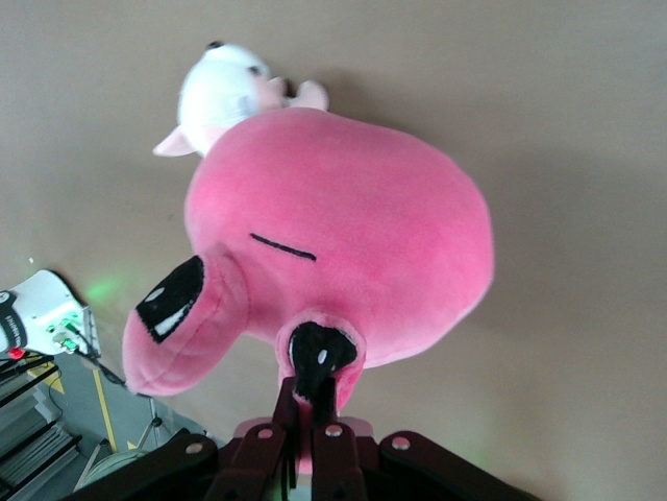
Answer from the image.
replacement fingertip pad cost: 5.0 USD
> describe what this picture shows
A black gripper is at a pink plush toy on a beige surface, with a smaller white and pink plush behind it and some equipment off to the left.
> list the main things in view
Pink plush, white plush, black gripper, white device, table
> Which is closest to the camera between the surface at <383, 53> and the surface at <201, 252>?
The surface at <201, 252>
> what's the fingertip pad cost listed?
The replacement fingertip pad is listed at 5.0 USD.
> I'd like the distance from the camera to the surface at <571, 182>.
16.2 in
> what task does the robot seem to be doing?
It seems to be grasping or handling a plush toy.
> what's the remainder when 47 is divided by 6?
The remainder is 5.
> Depth-wise, which is further back, the toy @ <344, 235> or the surface at <349, 442>?
The toy @ <344, 235>
